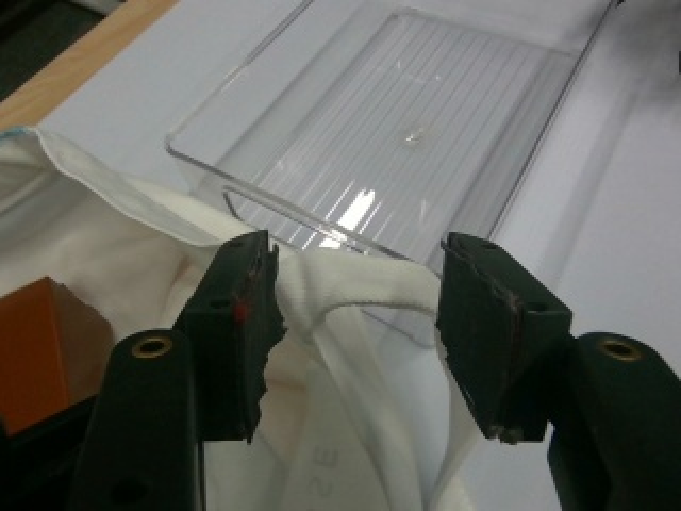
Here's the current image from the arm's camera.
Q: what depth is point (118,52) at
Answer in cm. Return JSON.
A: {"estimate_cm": 41.4}
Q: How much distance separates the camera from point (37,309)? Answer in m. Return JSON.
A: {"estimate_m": 0.187}
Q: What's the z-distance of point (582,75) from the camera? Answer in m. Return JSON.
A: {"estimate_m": 0.331}
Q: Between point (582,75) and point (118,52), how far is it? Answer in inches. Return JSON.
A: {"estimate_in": 15.3}
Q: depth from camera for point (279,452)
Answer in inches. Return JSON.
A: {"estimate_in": 8.2}
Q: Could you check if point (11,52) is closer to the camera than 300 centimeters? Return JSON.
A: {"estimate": true}
